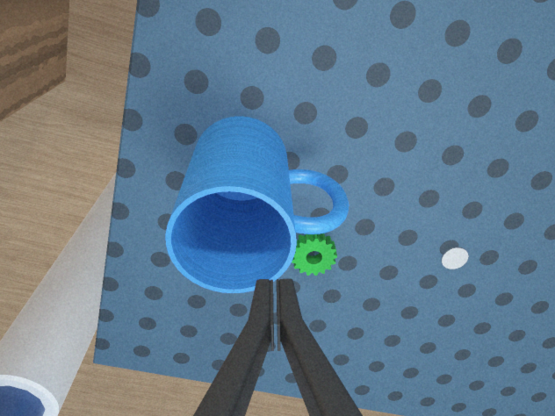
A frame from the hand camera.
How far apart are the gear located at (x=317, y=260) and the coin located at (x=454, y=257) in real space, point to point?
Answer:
About 122 millimetres apart.
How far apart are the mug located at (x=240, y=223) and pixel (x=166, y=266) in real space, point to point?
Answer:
About 105 millimetres apart.
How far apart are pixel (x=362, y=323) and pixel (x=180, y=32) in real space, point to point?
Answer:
About 305 millimetres apart.
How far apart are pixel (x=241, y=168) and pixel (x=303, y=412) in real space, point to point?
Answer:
About 1811 millimetres apart.
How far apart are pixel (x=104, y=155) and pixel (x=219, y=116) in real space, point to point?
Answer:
About 990 millimetres apart.
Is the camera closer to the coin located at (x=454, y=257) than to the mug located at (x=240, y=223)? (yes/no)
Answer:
No
